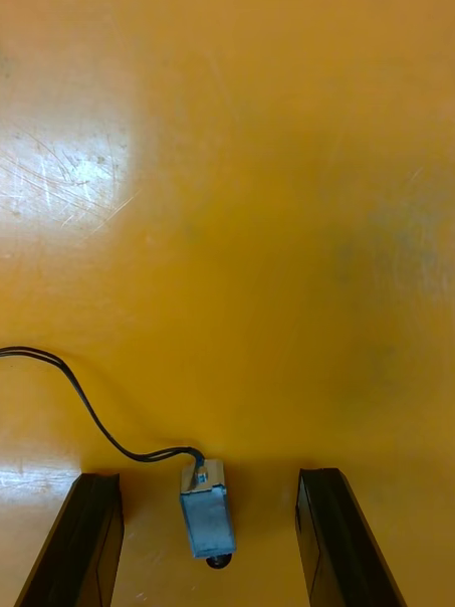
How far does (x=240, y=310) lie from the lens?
94 millimetres

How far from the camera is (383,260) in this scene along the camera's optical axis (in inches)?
3.70

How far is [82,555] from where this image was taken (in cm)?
7.5

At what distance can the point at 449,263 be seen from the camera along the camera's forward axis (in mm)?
95

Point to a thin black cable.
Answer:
[90, 410]

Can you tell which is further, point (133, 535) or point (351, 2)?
point (133, 535)

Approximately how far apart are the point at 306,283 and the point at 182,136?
1.72 inches

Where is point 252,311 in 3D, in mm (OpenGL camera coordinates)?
(6, -2, -94)

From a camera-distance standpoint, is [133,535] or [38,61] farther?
[133,535]

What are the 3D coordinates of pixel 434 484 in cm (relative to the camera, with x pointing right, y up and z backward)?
(5.6, -4.9, -10.8)

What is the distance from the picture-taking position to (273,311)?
95 mm

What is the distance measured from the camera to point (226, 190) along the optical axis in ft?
0.29

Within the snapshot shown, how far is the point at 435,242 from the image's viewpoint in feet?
0.31

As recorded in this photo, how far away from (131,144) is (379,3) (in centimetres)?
6.0

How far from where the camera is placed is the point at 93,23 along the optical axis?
0.258 ft

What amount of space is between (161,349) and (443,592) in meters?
0.11
